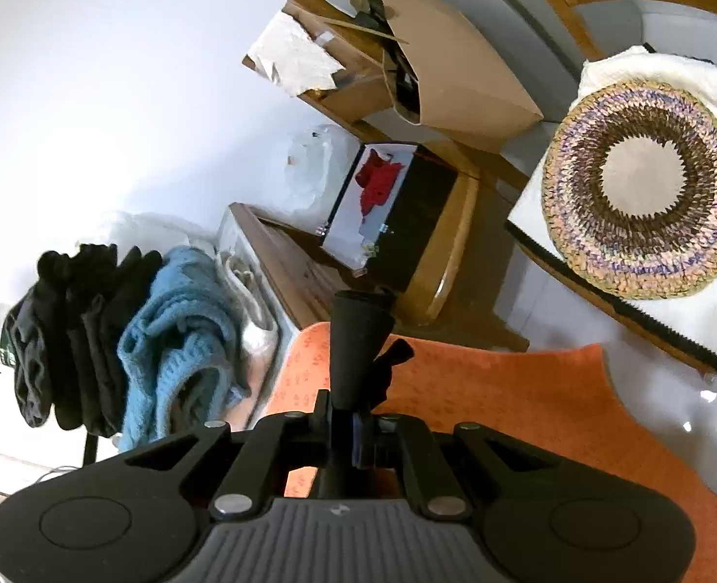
Estimate depth: the brown paper bag seen at column 453, row 72. Approximately 46.5 cm
Estimate depth: the spot at column 255, row 255. Approximately 56.7 cm
Estimate depth: the spot at column 245, row 379. Approximately 36.9 cm
